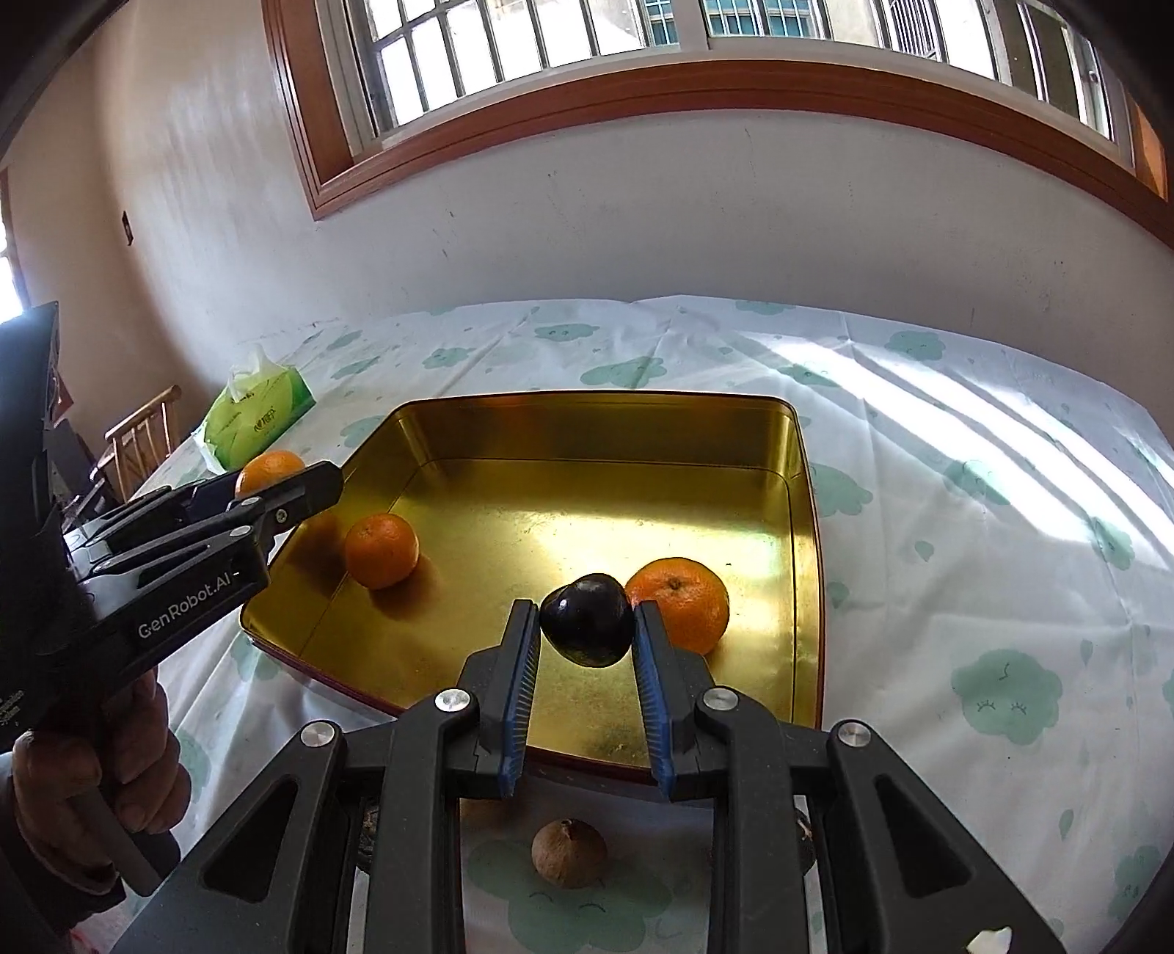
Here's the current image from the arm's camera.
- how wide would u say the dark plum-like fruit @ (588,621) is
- Somewhere near 2.3 cm.
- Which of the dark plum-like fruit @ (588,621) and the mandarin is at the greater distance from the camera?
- The farther one is the mandarin.
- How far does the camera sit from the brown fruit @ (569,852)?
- Maybe 10.6 cm.
